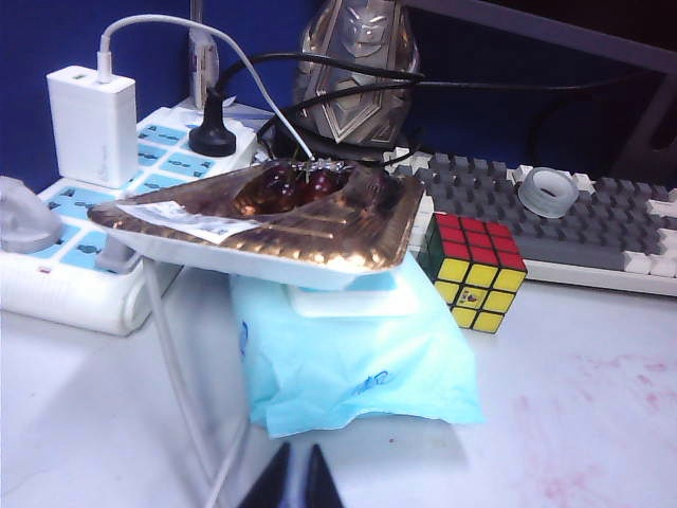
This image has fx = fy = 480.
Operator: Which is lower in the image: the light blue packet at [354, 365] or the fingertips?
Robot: The fingertips are lower in the image.
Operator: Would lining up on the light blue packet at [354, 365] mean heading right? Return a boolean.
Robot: True
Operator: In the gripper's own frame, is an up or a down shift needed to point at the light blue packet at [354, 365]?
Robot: You'd move down.
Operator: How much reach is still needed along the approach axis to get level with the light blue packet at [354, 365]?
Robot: Still 110 mm.
